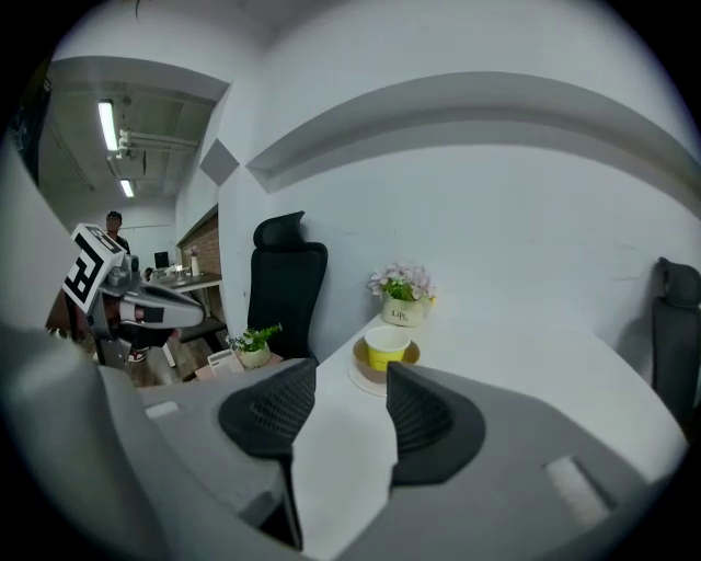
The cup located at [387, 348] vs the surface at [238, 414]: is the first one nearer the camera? no
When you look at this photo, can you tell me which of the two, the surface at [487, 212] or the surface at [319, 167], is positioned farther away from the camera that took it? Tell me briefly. The more distant is the surface at [319, 167].
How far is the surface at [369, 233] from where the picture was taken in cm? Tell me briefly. Maybe 59.9 cm.
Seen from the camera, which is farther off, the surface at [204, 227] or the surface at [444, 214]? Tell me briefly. The surface at [204, 227], I'd say.
